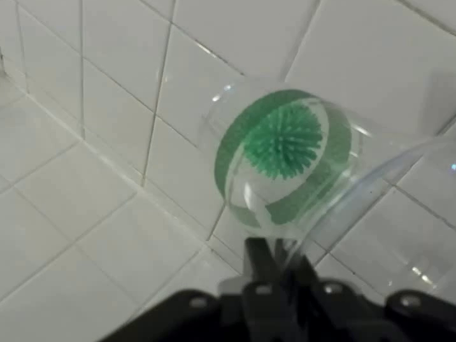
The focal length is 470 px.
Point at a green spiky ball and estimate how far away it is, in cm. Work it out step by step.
Location: (283, 140)
Endpoints: (256, 169), (315, 114)
Size in pixels = √((315 − 256)² + (169 − 114)²) = 81 px
True size ≈ 3.0 cm
Distance = focal length × true size ÷ size in pixels = 470 × 3.0 ÷ 81 = 17.4 cm
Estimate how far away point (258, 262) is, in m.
0.148
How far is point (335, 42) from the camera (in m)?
0.318
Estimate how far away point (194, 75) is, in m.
0.429
